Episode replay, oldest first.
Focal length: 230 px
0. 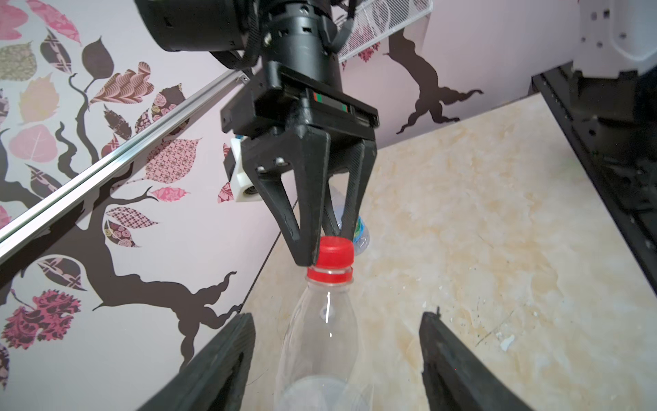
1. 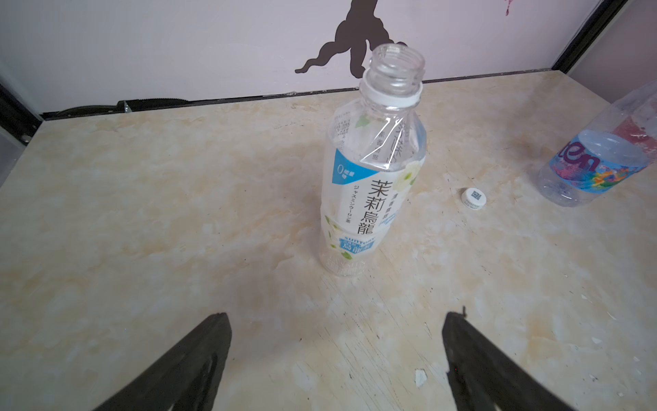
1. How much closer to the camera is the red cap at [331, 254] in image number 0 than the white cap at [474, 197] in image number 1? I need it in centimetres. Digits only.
19
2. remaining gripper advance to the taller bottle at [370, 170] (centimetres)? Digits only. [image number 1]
6
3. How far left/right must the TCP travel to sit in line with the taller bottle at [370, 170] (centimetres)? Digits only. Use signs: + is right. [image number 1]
+2
